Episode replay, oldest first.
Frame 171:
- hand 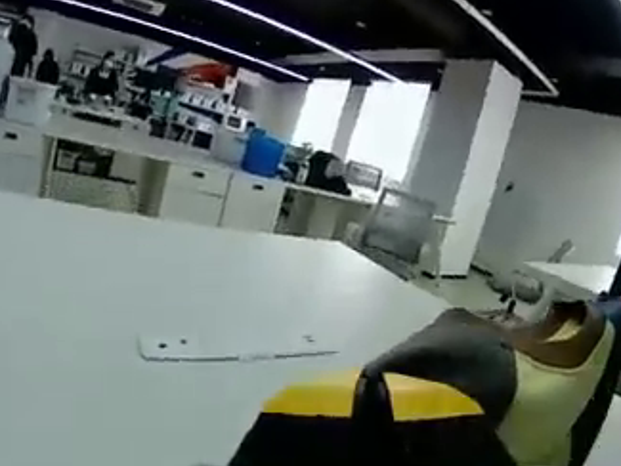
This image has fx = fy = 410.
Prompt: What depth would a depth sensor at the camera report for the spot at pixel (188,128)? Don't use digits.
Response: five hundred sixty-three centimetres

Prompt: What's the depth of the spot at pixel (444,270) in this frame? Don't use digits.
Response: four hundred forty-two centimetres

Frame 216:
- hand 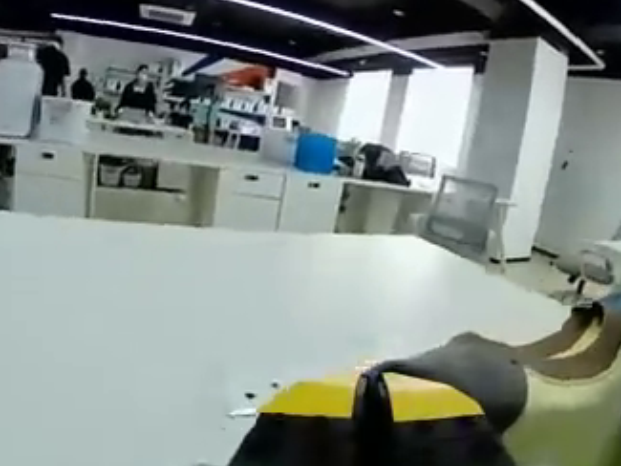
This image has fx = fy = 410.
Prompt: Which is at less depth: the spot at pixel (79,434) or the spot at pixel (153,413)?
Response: the spot at pixel (79,434)

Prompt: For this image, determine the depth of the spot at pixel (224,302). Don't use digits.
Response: fifty-five centimetres

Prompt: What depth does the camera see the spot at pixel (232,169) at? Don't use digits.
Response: two hundred twenty-five centimetres

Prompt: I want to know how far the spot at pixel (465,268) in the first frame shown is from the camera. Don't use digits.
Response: four hundred fifty-nine centimetres

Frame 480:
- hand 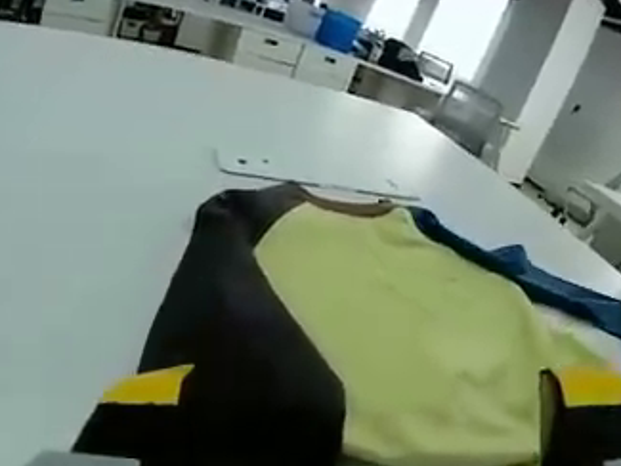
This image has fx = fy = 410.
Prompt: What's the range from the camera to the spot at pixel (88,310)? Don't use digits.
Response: twenty-three centimetres

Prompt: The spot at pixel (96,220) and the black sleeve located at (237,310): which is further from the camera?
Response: the spot at pixel (96,220)

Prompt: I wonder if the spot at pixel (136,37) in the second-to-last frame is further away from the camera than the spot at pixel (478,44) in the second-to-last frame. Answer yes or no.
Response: yes

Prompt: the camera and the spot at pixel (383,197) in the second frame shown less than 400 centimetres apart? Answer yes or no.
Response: yes

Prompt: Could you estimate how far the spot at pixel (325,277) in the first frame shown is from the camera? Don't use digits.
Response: ninety-three centimetres

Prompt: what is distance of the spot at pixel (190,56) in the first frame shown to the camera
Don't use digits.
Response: five hundred forty-four centimetres

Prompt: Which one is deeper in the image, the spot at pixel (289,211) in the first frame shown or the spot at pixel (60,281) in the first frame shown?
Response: the spot at pixel (289,211) in the first frame shown

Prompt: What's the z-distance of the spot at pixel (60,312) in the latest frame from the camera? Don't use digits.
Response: twenty-two centimetres

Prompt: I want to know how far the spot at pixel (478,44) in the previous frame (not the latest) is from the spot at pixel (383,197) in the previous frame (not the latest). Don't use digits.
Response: two hundred eighty centimetres

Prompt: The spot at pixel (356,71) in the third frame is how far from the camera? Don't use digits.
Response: two hundred fifty-five centimetres

